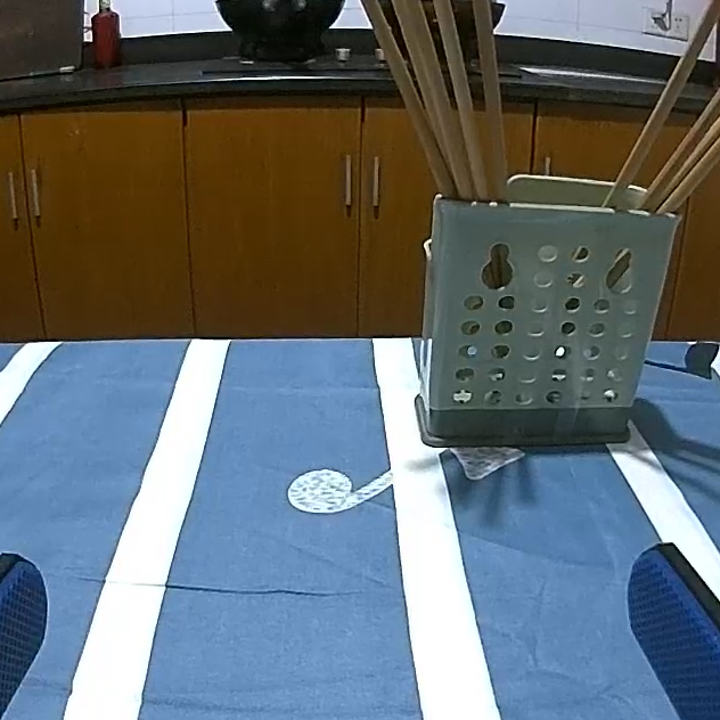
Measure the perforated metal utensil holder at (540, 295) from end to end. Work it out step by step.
True size: about 15.6 cm
Edges: (538, 445), (556, 177)
Apparent size = sqrt((556 - 538)^2 + (445 - 177)^2) = 269 px
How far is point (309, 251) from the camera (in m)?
1.55
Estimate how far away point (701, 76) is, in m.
1.88
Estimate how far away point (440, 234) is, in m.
0.34
